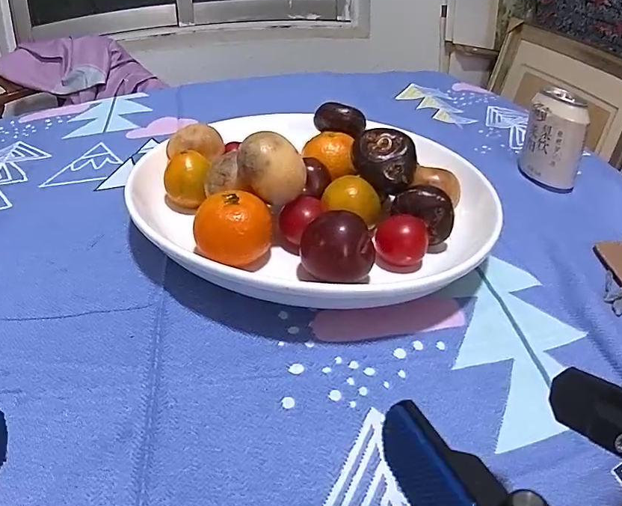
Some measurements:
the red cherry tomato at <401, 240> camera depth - 0.265m.
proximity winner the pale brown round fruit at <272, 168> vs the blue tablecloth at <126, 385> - The blue tablecloth.
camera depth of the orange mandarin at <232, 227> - 0.243m.
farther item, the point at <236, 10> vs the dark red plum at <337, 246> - The point at <236, 10>.
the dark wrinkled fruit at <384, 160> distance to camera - 0.287m.
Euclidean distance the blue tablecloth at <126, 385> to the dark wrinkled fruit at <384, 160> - 0.200m.
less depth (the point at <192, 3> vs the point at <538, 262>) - The point at <538, 262>.
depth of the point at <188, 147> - 0.320m.
